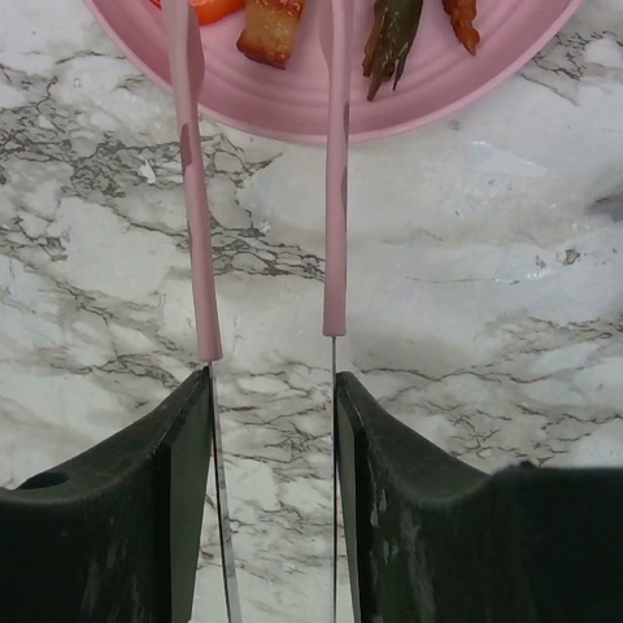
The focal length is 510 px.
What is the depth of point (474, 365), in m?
0.234
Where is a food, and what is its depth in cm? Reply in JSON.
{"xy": [273, 20], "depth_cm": 17.8}
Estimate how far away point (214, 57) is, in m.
0.198
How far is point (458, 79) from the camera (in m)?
0.184
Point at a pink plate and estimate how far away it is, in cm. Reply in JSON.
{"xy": [261, 100], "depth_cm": 19.7}
